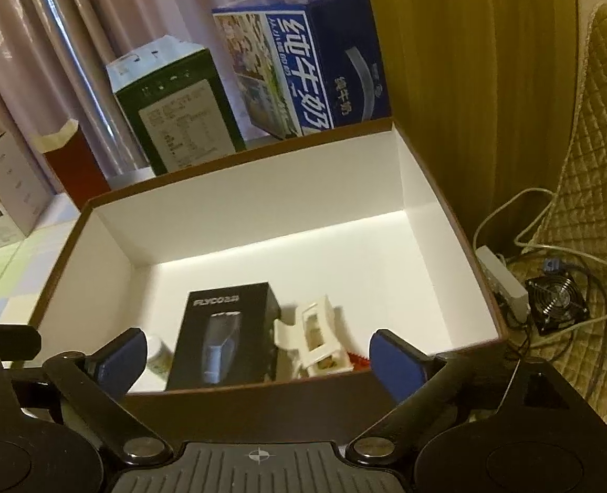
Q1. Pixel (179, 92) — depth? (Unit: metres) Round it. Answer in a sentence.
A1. Pixel (179, 92) sits 0.43 metres from the camera.

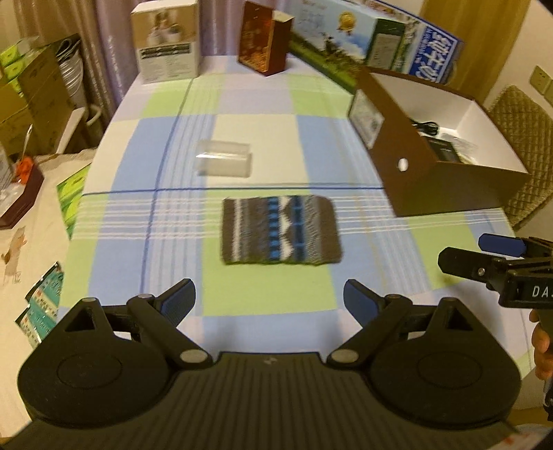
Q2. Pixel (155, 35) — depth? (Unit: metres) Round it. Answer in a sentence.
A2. Pixel (155, 35) sits 0.38 metres from the camera.

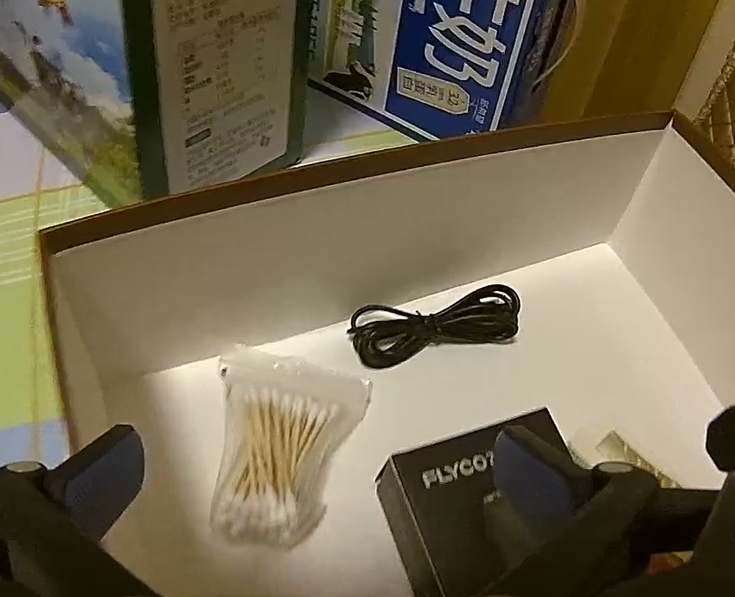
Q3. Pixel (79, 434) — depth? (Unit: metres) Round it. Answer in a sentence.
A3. Pixel (79, 434) sits 0.17 metres from the camera.

